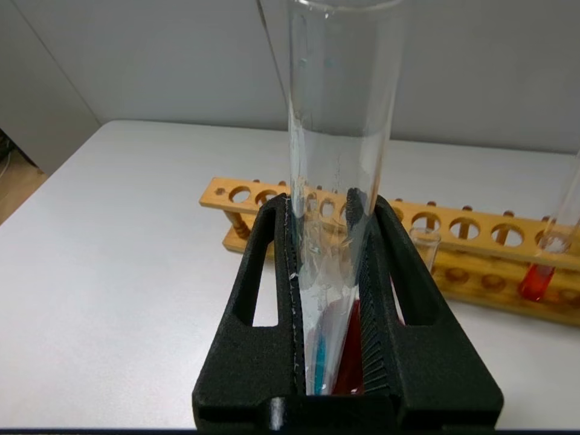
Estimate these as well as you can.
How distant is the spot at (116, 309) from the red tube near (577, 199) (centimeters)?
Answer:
Roughly 43.6 centimeters.
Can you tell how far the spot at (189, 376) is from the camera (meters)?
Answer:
Approximately 0.366 meters.
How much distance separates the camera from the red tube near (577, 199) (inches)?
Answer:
I'd say 9.4 inches.
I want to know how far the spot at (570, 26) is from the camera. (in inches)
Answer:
13.8 inches.
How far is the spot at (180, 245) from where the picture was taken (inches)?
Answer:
The spot at (180, 245) sits about 19.0 inches away.
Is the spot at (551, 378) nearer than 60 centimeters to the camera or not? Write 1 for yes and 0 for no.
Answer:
1
